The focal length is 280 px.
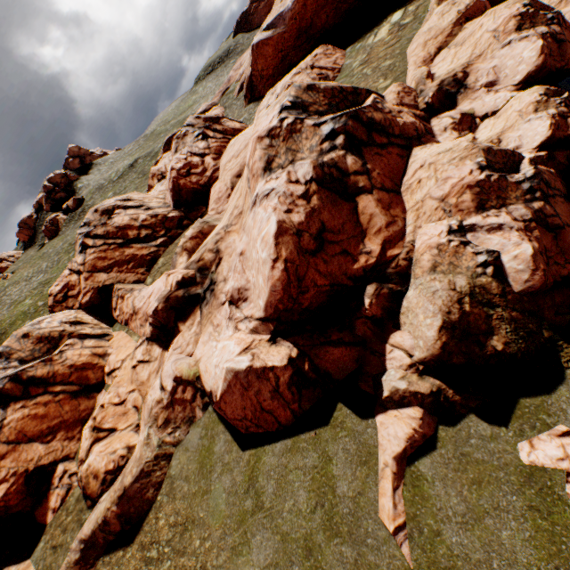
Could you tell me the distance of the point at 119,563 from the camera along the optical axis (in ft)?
42.5

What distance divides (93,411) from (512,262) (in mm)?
26329

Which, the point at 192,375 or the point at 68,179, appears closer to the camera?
the point at 192,375

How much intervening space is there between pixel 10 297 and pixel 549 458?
6990 cm

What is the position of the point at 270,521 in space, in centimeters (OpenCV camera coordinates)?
(-54, 861, 1038)

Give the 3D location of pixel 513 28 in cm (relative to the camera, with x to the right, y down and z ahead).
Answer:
(1170, -1311, 1459)

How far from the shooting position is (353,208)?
41.3 feet

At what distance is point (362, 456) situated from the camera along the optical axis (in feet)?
32.2

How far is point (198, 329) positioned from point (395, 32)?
33556mm

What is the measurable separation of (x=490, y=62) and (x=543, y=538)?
20378mm

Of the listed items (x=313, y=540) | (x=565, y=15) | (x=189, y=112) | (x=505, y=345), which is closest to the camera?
(x=505, y=345)

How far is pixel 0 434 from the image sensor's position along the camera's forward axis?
60.1ft

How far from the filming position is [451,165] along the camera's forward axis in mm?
10836

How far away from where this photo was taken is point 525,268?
8562 mm

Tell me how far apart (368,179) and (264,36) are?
37.7m

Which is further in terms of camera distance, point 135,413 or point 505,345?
point 135,413

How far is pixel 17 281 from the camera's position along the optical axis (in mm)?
54812

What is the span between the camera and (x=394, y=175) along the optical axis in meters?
13.0

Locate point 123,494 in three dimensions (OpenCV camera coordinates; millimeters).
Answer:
(-7777, 10090, 13711)

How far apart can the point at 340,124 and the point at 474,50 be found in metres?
10.2

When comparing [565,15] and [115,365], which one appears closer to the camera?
[565,15]

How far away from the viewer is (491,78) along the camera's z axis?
1505 cm

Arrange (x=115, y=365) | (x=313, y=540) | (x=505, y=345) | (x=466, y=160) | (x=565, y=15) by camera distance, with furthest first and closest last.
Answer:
(x=115, y=365)
(x=565, y=15)
(x=466, y=160)
(x=313, y=540)
(x=505, y=345)
